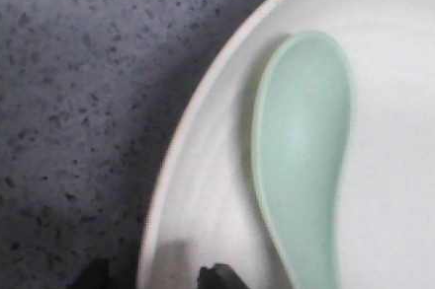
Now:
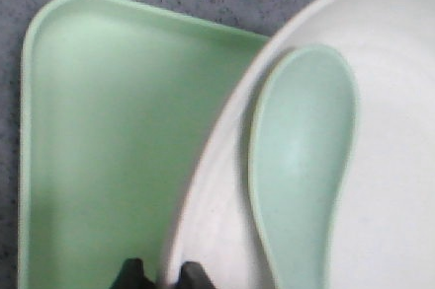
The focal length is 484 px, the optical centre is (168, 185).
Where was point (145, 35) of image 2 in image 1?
out of view
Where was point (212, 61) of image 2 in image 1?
out of view
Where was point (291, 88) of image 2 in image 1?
moved
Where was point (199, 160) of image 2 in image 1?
moved
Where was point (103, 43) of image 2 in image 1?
out of view
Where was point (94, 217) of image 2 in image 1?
out of view
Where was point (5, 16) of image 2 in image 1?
out of view
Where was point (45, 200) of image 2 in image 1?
out of view
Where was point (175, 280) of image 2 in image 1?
on the gripper
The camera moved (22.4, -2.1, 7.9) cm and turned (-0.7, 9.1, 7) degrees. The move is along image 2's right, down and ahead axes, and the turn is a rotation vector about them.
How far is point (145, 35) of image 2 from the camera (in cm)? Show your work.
In image 1: out of view, so can't triangulate
Depth ~ 22.5 cm
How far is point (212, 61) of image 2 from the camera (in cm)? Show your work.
In image 1: out of view, so can't triangulate
Depth ~ 24.5 cm
